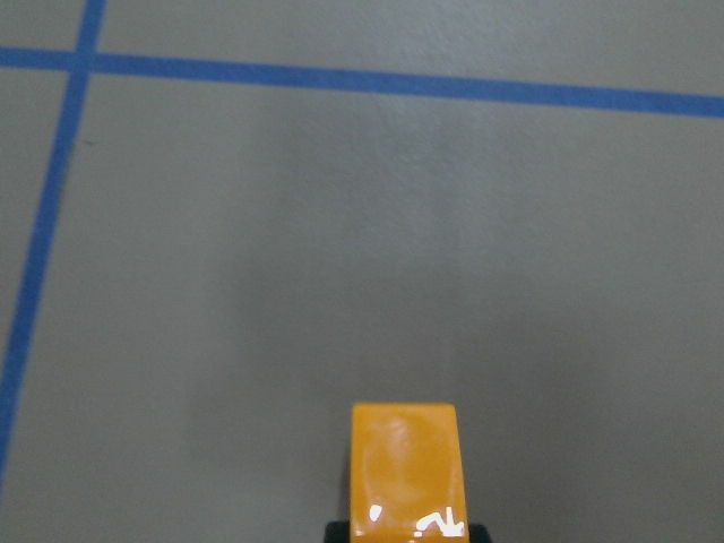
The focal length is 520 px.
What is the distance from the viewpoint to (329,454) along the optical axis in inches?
7.83

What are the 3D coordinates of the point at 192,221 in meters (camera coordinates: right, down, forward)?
(-0.071, -0.020, 0.219)

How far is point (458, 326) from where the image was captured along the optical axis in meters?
0.207

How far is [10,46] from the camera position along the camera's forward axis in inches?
9.40

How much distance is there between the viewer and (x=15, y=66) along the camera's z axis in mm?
237

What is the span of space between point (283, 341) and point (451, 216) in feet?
0.280

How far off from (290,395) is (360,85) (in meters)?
0.135

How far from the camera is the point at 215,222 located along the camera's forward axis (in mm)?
219

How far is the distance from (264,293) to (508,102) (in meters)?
0.132

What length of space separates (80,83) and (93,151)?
0.034m

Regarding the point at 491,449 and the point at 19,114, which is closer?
the point at 491,449

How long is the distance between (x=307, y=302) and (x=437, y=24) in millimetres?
137

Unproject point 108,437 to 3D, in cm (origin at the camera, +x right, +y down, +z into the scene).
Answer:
(-9.9, 6.5, 20.3)

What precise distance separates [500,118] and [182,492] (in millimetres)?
198

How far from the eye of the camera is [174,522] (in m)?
0.196

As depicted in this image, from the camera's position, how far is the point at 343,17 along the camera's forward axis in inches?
9.30

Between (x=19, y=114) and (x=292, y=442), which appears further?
(x=19, y=114)

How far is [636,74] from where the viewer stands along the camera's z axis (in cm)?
22.6

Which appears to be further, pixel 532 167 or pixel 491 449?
pixel 532 167

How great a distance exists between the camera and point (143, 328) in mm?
211

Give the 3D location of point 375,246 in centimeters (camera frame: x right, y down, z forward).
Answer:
(0.5, -1.0, 21.5)
